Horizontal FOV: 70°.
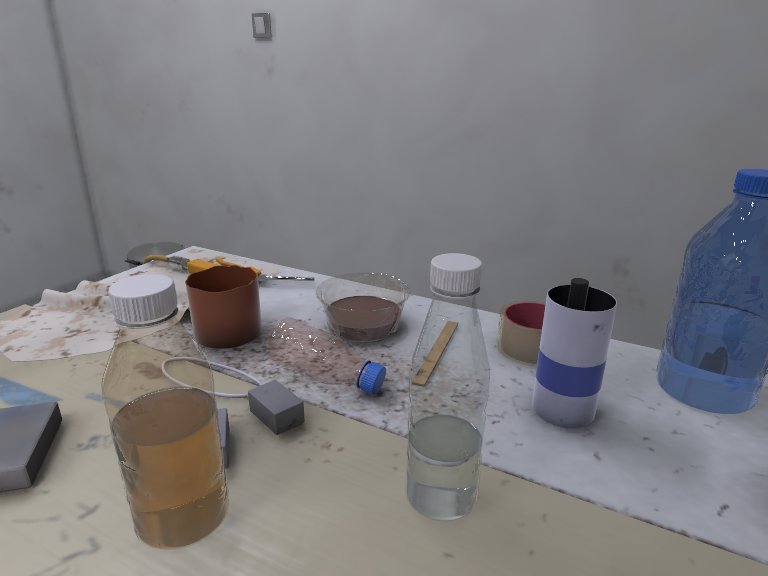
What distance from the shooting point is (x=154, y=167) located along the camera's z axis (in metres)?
2.671

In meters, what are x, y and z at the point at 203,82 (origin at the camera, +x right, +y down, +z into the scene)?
(-0.775, -0.882, 2.340)

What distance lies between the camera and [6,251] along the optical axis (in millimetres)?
2675

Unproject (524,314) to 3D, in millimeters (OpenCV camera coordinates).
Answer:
(191, 36, 742)

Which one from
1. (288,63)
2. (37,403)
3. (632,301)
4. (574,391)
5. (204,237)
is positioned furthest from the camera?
(204,237)

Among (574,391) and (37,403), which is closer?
(574,391)

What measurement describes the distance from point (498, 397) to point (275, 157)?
1.901 meters

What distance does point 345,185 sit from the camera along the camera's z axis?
2.176 m

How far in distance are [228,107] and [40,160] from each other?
1.143m

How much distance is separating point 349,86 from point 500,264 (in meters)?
0.860

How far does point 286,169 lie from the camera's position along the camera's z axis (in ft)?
7.510

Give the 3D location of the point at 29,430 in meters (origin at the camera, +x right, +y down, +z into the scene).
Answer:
(-0.331, 0.133, 0.509)

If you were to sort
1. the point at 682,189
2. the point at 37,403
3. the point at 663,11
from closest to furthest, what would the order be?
the point at 37,403 → the point at 663,11 → the point at 682,189

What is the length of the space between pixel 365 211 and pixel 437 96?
0.531m

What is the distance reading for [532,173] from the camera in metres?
1.808

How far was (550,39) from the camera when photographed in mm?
1644

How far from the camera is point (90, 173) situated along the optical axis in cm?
292.6

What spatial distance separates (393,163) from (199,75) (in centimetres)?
98.5

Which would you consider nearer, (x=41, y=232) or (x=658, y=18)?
(x=658, y=18)

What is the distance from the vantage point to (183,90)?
2410 mm

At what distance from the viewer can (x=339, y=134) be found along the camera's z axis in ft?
6.917

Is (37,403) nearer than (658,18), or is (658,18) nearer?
(37,403)

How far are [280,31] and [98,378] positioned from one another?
180.2cm
